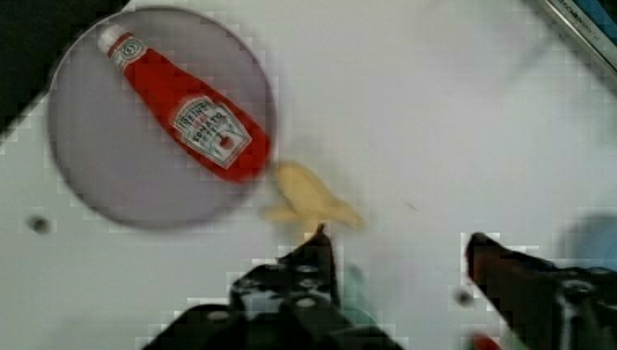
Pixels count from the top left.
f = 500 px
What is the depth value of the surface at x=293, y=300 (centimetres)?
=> It's about 11.0 centimetres away.
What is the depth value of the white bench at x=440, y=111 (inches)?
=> 22.6 inches, roughly.
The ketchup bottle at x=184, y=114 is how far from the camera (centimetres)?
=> Depth: 51.2 centimetres.
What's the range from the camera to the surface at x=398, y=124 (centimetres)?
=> Approximately 57.3 centimetres.
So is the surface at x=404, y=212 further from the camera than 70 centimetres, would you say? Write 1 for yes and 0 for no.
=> 0
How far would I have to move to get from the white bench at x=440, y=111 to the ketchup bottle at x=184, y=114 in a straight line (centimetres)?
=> ~28.4 centimetres
